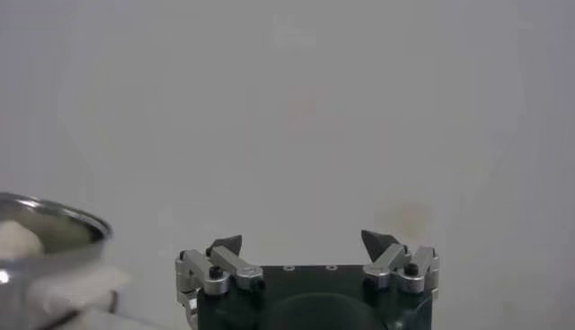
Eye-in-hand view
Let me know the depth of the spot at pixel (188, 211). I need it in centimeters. 59.3 cm
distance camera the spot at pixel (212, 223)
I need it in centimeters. 57.9 cm
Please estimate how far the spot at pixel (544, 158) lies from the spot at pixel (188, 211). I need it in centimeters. 67.9 cm
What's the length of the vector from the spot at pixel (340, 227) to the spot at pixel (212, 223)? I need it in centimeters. 24.7 cm
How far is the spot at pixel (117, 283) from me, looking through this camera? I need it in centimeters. 29.6 cm
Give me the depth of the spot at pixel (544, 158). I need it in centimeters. 53.6 cm
